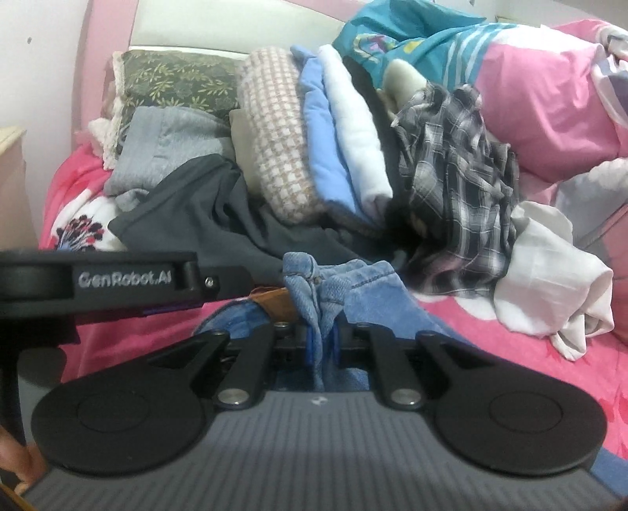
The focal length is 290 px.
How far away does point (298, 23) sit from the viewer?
2.273 ft

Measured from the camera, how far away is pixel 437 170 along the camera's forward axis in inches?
10.70

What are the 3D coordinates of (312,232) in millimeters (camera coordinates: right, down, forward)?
(-5, -9, 257)

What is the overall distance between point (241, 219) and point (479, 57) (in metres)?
0.47

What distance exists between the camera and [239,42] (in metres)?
0.62

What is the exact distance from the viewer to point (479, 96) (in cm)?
31.4

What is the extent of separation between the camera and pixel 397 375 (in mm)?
64

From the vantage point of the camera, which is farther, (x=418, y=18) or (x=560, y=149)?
(x=418, y=18)

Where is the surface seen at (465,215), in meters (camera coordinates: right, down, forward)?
(0.157, -0.029, 0.285)

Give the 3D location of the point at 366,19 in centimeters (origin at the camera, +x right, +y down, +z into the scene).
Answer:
(10.7, -50.3, 51.4)

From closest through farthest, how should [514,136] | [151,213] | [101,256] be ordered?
[101,256], [151,213], [514,136]

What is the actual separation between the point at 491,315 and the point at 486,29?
1.660 ft

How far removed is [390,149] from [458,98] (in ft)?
0.44

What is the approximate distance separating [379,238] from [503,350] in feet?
0.61

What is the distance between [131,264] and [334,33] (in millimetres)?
993

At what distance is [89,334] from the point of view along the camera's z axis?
0.15 metres

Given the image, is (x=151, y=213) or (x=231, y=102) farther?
(x=231, y=102)

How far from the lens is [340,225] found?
10.72 inches

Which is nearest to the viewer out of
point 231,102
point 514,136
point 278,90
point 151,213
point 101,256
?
point 101,256

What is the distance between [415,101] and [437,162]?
92mm

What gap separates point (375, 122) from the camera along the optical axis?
0.960 feet

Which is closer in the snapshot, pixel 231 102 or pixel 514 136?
pixel 514 136

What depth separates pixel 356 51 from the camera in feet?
1.73
